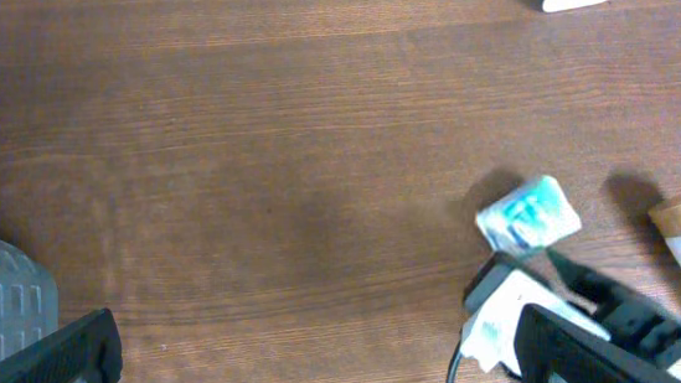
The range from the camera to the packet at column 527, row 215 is 355 millimetres.
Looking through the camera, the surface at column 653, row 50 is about 444 millimetres away.
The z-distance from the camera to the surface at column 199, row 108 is 388 millimetres.
